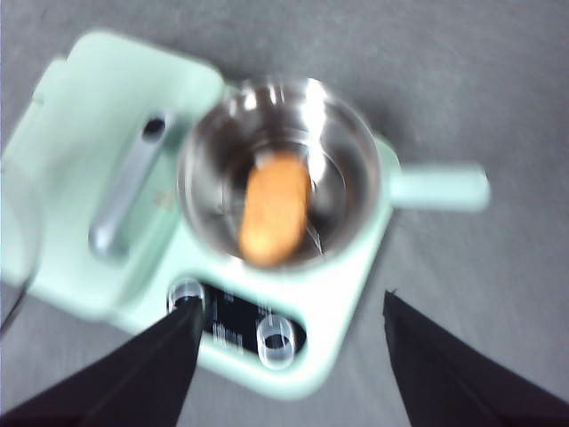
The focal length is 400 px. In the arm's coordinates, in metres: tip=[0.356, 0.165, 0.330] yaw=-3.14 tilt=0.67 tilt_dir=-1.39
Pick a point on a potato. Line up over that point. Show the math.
Potato: pixel (274, 209)
Spot straight below the gripper: (326, 322)
Offset right in the image: about -0.034 m
Offset up in the image: about 0.078 m
Image right, in the arm's axes = (cos(yaw), sin(yaw)) = (cos(-3.14), sin(-3.14)) = (-1.000, -0.002)
Image up, in the arm's axes = (-sin(yaw), cos(yaw)) = (0.002, -1.000)
Move = offset right * image right + offset up * image up = -0.034 * (-1.000, -0.002) + 0.078 * (0.002, -1.000) = (0.034, -0.078) m
Target = tip + move = (0.356, 0.165) + (0.034, -0.078) = (0.390, 0.087) m
Distance to move = sqrt(0.034^2 + (-0.078)^2) = 0.085 m
Lined up before moving (within 0.02 m)? 0.085 >= 0.02, so no
